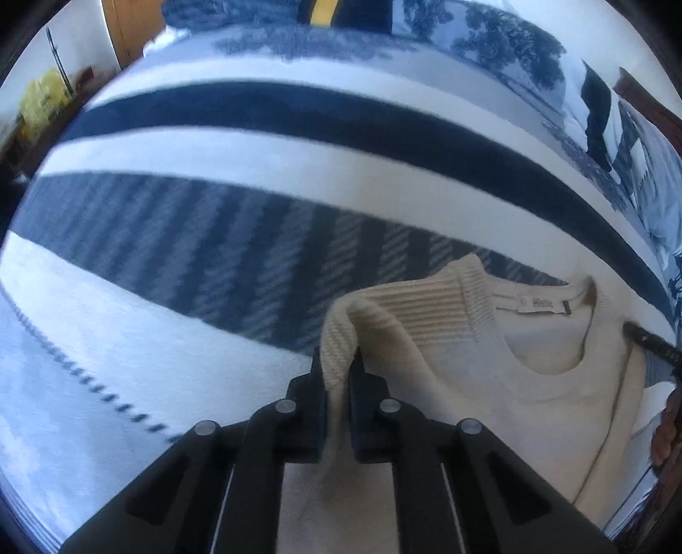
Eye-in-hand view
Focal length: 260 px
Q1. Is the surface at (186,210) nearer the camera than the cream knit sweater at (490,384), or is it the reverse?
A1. the cream knit sweater at (490,384)

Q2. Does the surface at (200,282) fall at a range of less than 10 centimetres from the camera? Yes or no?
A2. no

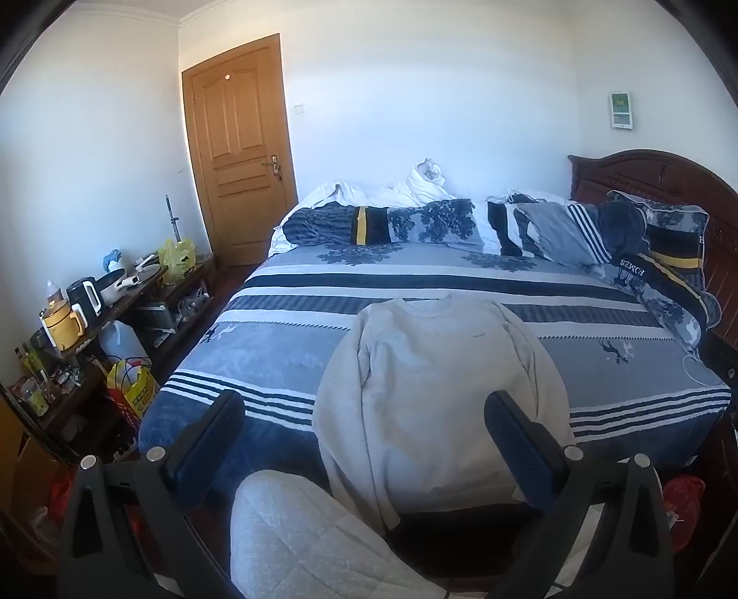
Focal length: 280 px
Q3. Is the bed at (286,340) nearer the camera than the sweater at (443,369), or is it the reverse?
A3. the sweater

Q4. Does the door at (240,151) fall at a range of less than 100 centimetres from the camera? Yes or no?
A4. no

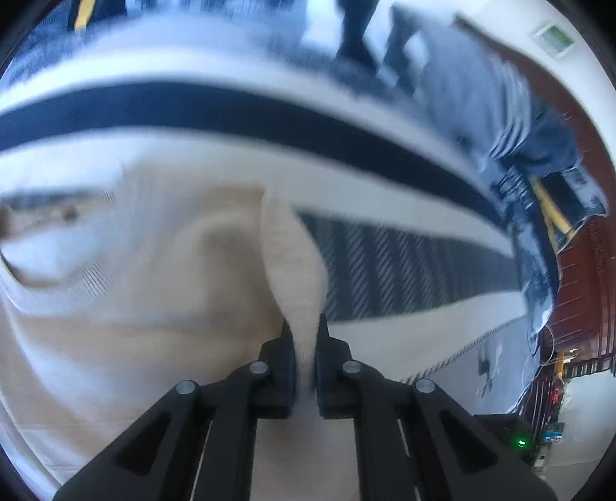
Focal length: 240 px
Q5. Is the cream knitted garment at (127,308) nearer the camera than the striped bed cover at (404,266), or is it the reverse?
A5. the cream knitted garment

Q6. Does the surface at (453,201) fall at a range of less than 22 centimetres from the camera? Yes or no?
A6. no

